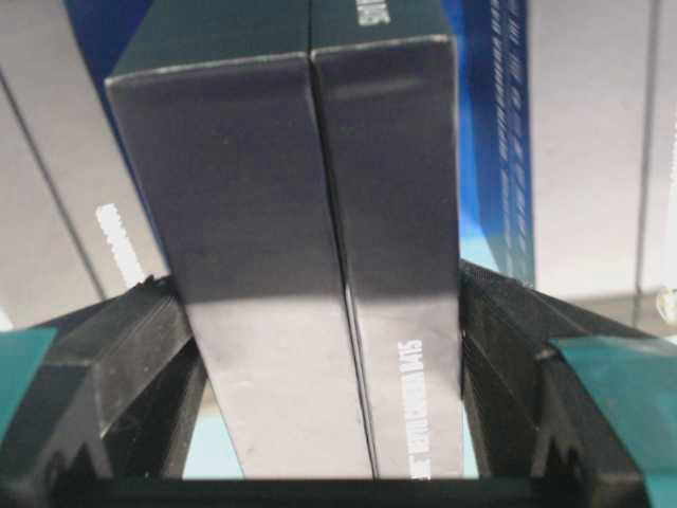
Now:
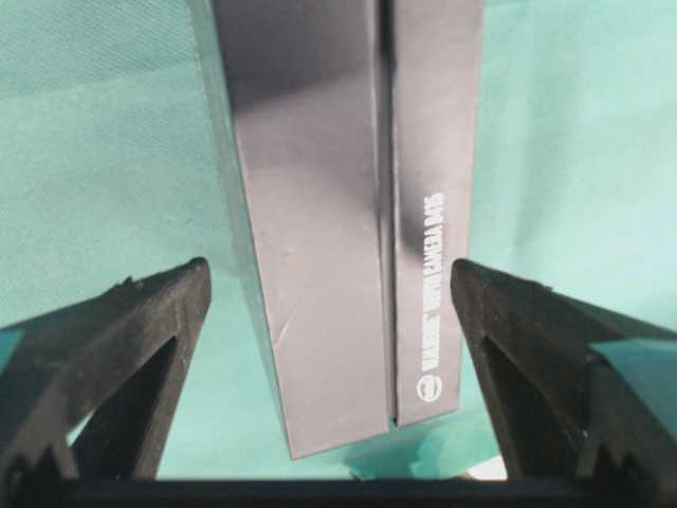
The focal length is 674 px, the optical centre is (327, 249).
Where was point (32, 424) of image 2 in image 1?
on the gripper
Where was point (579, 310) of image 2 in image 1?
on the gripper
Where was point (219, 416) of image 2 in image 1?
out of view
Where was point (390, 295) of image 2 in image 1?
out of view
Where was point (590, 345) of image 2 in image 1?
on the gripper
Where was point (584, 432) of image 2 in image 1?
on the gripper
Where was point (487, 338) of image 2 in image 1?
on the gripper
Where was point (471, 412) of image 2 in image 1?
out of view
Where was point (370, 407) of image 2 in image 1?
out of view
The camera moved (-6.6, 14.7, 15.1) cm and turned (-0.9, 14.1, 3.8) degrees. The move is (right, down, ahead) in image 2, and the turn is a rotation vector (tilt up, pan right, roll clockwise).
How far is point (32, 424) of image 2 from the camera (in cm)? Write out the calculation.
Same point in image 1: it moves with the camera, so can't triangulate
Estimated depth ≈ 8.9 cm
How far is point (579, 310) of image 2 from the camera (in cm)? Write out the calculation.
Same point in image 1: it moves with the camera, so can't triangulate
Estimated depth ≈ 11.7 cm
